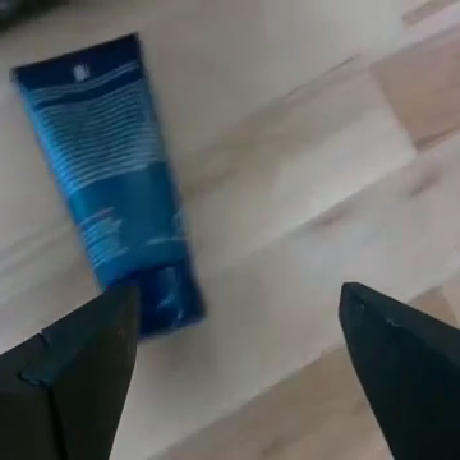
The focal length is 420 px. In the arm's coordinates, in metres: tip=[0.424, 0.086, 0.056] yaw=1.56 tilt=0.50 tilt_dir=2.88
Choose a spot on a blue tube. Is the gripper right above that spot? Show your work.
Blue tube: pixel (109, 179)
Going straight down, the gripper lands at: (214, 301)
Offset right in the picture ≈ -0.036 m
Offset up in the picture ≈ 0.038 m
Picture right, in the arm's axes = (cos(yaw), sin(yaw)) = (cos(1.56), sin(1.56)) = (0.011, 1.000)
Picture up, in the arm's axes = (-sin(yaw), cos(yaw)) = (-1.000, 0.011)
Move = offset right · picture right + offset up · picture up = -0.036 · (0.011, 1.000) + 0.038 · (-1.000, 0.011) = (-0.038, -0.036) m
Target = tip + move = (0.424, 0.086) + (-0.038, -0.036) = (0.386, 0.050) m
Length of the move = √((-0.038)² + (-0.036)²) = 0.052 m
Lined up (within 0.02 m)? 0.052 ≥ 0.02, so no
